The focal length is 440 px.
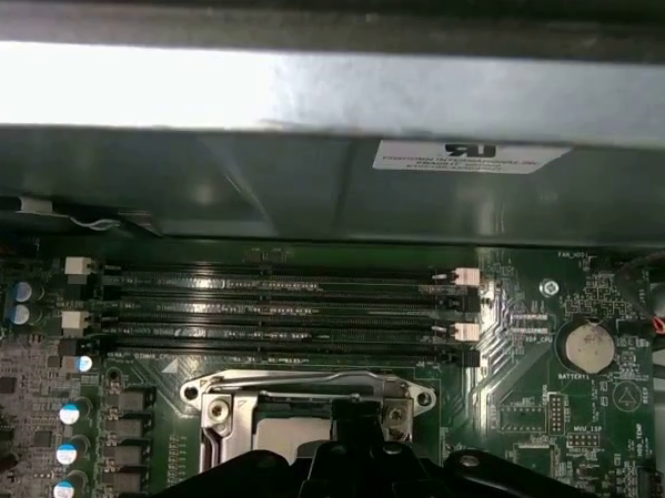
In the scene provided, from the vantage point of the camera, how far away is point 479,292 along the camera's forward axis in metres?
0.167

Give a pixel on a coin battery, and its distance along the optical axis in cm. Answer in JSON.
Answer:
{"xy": [584, 345], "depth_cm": 17.6}

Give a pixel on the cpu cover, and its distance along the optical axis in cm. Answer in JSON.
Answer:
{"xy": [306, 390], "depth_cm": 17.5}

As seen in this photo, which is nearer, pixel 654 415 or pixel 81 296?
pixel 81 296

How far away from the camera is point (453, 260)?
0.182 m

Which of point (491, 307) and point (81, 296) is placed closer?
point (81, 296)

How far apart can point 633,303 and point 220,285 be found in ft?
0.559

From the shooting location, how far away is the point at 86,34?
1.35 inches

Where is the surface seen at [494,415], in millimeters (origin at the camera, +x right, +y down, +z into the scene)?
(66, 68, 179)

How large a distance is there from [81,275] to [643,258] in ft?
0.734

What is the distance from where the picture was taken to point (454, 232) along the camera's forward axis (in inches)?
6.20

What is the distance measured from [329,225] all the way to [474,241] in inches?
2.48

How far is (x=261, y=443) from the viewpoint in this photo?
6.61 inches

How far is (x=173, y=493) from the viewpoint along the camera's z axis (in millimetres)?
90

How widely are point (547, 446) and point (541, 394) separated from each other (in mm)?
21

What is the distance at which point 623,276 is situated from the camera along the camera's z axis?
0.605ft

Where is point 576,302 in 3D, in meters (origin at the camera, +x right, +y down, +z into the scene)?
(0.102, 0.022, 0.184)

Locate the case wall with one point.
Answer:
(306, 191)

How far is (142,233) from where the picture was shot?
0.179 metres
